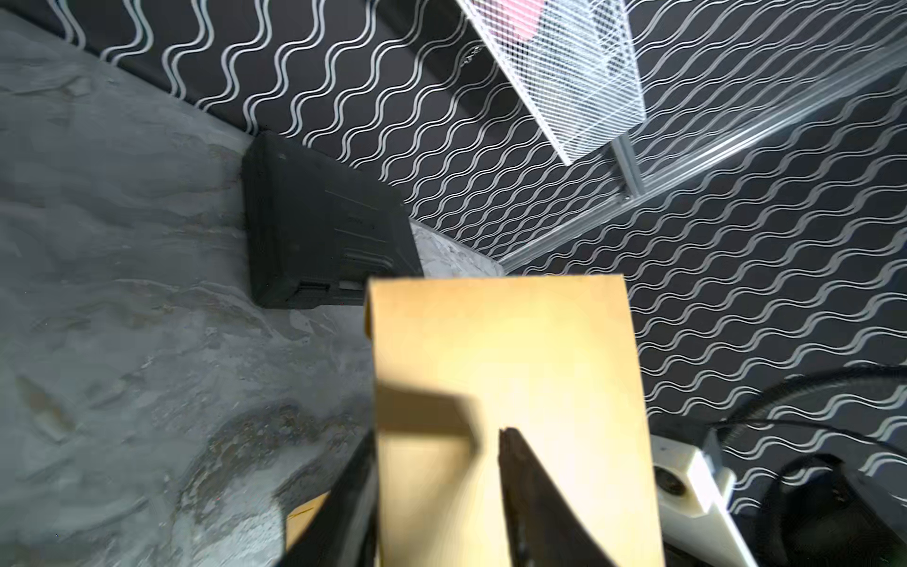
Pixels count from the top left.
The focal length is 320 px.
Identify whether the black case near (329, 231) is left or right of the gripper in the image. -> left
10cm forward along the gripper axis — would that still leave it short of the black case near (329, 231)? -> Yes.
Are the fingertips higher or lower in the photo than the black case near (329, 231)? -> Lower.
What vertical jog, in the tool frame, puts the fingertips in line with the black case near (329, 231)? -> Down by 4.0cm.
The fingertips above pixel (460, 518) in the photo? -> Yes.
